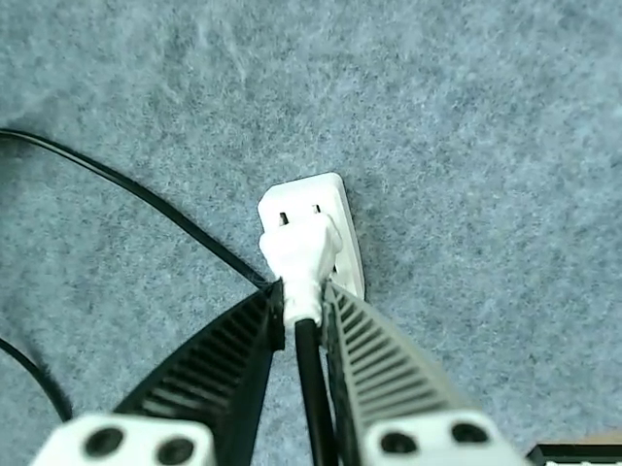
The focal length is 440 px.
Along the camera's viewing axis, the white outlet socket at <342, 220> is 0.144 m out.
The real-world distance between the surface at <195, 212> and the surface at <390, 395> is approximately 0.101 m.
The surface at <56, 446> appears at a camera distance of 0.070 m.
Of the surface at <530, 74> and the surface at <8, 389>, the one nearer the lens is the surface at <530, 74>.
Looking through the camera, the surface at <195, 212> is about 0.158 m away.
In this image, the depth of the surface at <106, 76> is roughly 0.140 m.
